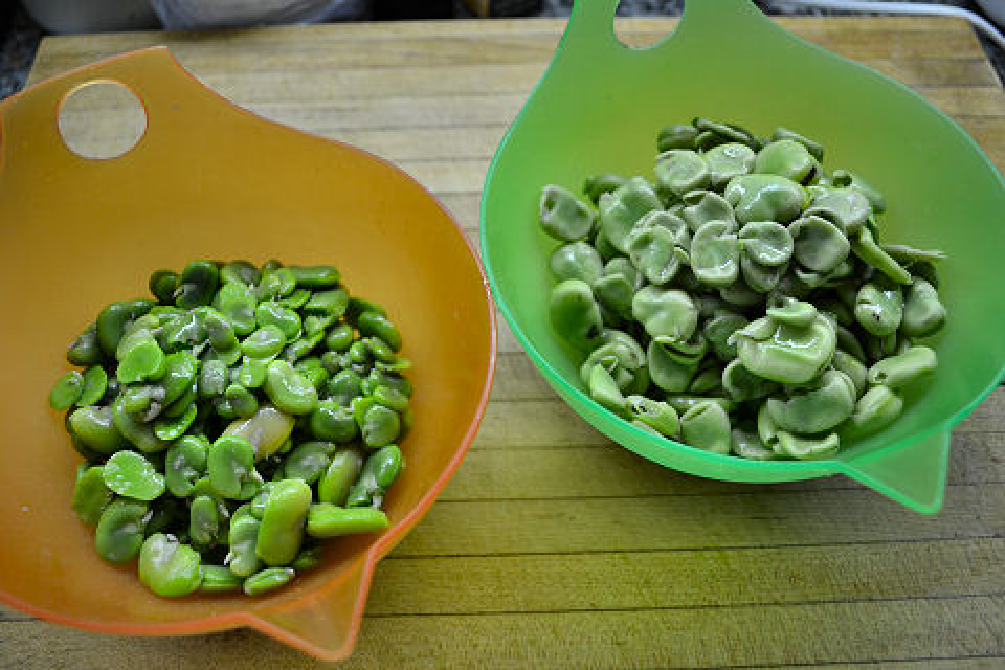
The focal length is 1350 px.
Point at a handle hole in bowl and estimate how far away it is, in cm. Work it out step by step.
Location: (101, 120)
Opposite edges: (57, 124), (145, 116)
Apparent size = √((145 - 57)² + (124 - 116)²) = 88 px
Physical size ≈ 3.2 cm
Distance = focal length × physical size / apparent size = 1350 × 3.2 / 88 = 49.1 cm
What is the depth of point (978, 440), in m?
0.406
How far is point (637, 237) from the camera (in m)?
0.382
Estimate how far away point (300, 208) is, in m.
0.424
